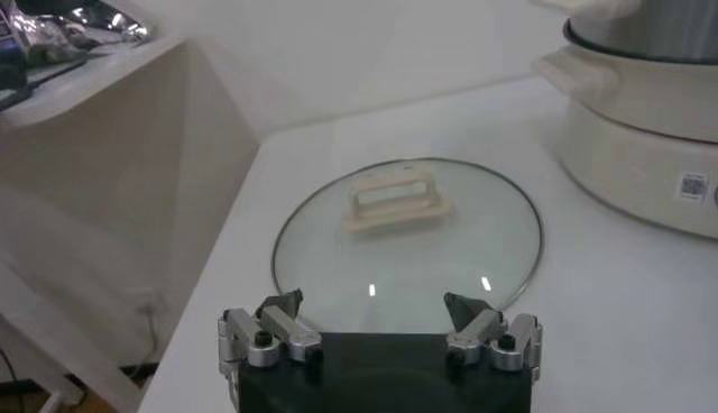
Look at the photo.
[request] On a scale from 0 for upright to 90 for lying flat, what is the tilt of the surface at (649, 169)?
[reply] 1 degree
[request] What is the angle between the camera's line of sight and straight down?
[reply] 54 degrees
